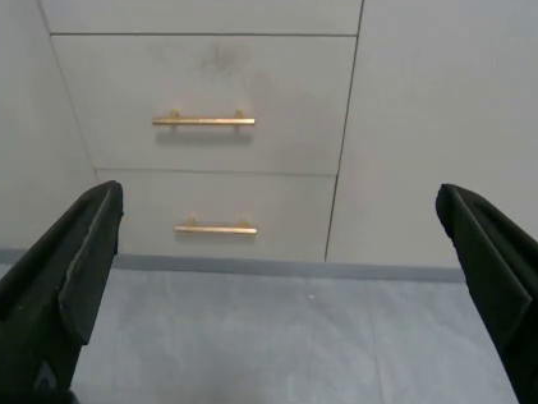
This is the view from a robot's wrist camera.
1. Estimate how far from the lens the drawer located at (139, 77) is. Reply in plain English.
Close to 62.8 centimetres.
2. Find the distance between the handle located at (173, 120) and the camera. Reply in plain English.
I'd say 66.6 centimetres.
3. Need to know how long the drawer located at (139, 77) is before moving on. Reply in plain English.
That's around 43.0 centimetres.
